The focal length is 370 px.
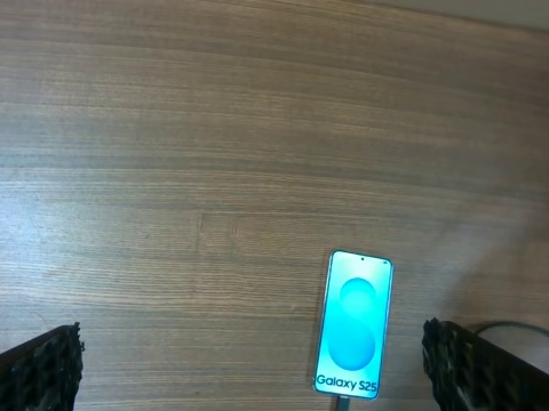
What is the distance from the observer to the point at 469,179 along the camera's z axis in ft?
1.501

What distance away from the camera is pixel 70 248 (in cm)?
36.2

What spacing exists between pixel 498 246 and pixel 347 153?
21.3 cm

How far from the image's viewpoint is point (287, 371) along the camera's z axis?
0.380 metres

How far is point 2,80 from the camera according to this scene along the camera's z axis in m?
0.379

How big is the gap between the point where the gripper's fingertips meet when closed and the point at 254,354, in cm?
30.6

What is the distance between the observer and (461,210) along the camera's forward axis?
44.8 cm

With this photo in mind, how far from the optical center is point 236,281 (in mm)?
386

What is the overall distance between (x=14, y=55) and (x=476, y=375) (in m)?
0.488

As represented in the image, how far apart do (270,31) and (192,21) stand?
92 mm

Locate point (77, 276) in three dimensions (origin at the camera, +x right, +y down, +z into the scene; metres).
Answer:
(-0.196, 0.071, 0.359)

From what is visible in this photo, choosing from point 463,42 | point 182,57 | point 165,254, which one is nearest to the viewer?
point 165,254

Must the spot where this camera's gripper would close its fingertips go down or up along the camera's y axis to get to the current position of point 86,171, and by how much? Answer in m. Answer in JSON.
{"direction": "up", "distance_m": 0.069}

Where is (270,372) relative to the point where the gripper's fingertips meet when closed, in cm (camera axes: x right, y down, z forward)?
(0.0, 13.7, 28.1)

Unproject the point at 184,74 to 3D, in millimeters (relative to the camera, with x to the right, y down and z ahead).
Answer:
(-102, -148, 415)

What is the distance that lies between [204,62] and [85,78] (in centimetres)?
13.1

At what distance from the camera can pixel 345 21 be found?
0.465m

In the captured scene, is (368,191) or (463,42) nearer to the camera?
(368,191)

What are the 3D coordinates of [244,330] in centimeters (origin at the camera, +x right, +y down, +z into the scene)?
(-3.1, 12.8, 37.9)

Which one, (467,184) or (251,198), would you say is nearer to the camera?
(251,198)

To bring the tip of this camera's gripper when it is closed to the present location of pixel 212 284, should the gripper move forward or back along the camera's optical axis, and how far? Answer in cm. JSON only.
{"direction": "forward", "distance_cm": 28.6}

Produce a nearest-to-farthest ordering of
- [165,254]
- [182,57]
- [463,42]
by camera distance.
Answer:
[165,254], [182,57], [463,42]

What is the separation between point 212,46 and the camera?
42.8 cm

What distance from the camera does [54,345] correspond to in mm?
91

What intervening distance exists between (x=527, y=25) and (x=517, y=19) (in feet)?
0.069

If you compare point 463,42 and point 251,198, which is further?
point 463,42

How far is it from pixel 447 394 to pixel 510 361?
0.025 m
